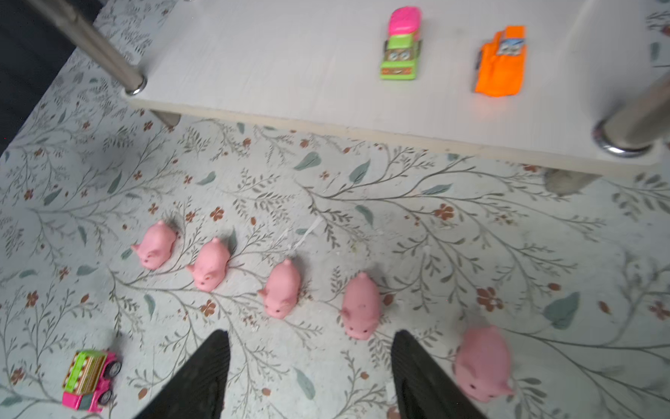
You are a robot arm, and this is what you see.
farther from viewpoint the point at (59, 332) vs the point at (374, 337) - the point at (59, 332)
the point at (58, 288)/the point at (493, 274) closer to camera - the point at (493, 274)
viewer distance to the point at (499, 261) - 234 millimeters
far object the point at (480, 268) vs the point at (85, 109) - the point at (85, 109)
the point at (58, 288) to the point at (493, 274) dist - 476 millimeters
